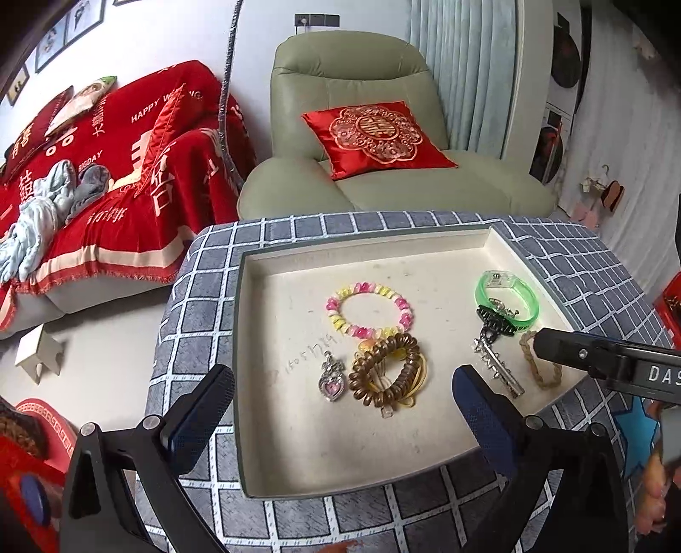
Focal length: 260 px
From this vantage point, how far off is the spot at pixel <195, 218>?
From the viewpoint of this photo, the spot at pixel <195, 218> is 63.1 centimetres away.

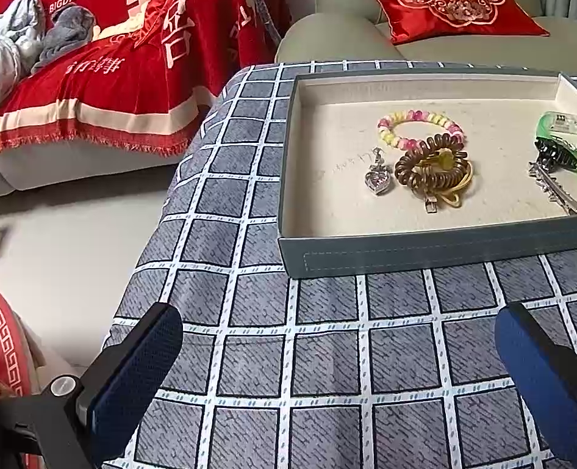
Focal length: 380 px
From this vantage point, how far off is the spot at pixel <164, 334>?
From the viewpoint of this photo, the spot at pixel <164, 334> is 10.3 centimetres away.

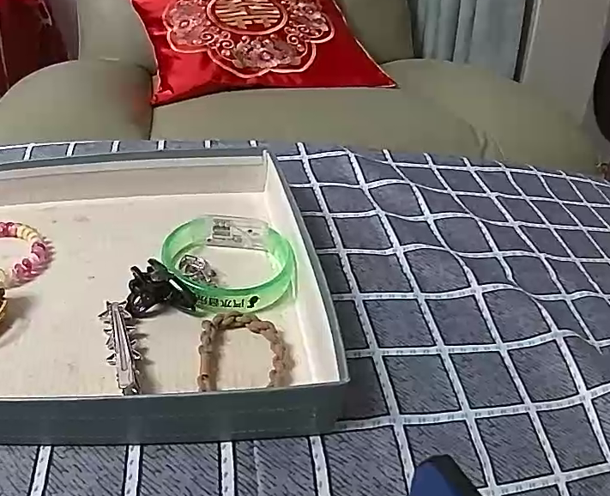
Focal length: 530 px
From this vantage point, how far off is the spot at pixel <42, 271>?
From the viewpoint of this photo, the spot at pixel <42, 271> is 28.0 centimetres away.

